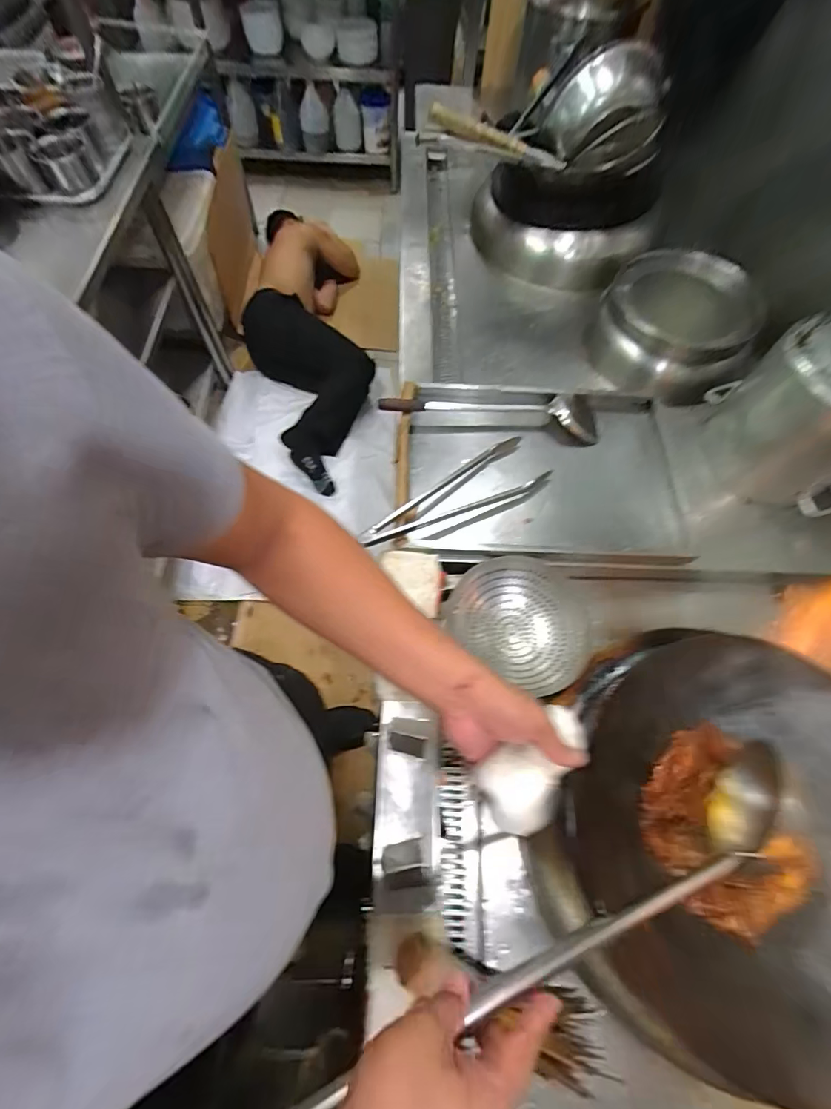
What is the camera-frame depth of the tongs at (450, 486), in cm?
81.6
